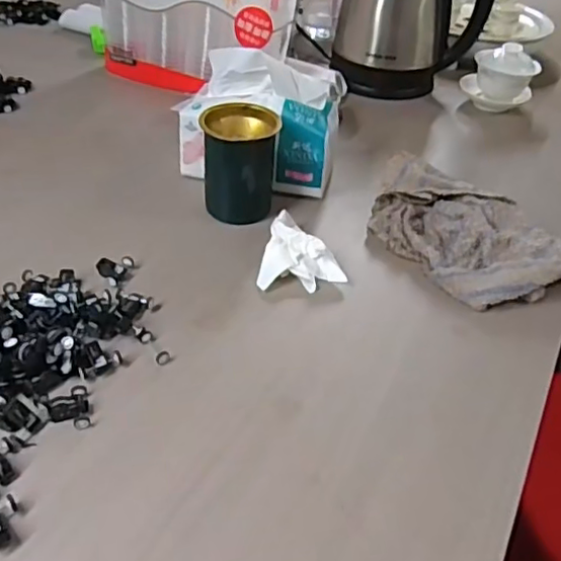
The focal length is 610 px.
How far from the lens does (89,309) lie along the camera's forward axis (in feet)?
1.557

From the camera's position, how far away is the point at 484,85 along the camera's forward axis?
0.841m

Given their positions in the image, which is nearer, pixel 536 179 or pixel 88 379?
pixel 88 379

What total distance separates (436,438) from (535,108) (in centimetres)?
61.1

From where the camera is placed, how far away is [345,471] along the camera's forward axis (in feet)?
1.363

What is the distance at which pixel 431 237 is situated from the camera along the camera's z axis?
23.01 inches

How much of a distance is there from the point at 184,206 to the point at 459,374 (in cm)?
32.1

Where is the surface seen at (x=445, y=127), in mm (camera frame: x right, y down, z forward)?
(225, -210, 821)

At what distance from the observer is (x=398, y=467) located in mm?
420

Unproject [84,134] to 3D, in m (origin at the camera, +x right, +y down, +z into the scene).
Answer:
(-0.229, -0.172, 0.706)

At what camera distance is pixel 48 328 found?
0.464 meters

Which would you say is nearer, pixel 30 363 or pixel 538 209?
pixel 30 363

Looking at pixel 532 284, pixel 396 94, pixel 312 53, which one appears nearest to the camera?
pixel 532 284

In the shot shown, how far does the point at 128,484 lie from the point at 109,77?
64.4cm

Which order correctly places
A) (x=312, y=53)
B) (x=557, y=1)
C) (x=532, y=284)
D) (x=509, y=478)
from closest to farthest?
(x=509, y=478)
(x=532, y=284)
(x=312, y=53)
(x=557, y=1)

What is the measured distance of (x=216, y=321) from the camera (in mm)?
511

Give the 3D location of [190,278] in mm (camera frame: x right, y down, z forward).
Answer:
(-81, -2, 553)

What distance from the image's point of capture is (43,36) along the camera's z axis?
955mm

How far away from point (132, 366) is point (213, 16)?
0.511m

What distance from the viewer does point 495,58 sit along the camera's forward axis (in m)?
0.828

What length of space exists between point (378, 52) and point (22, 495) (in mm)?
716

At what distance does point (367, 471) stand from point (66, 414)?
211 millimetres

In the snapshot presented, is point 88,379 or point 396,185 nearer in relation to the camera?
point 88,379
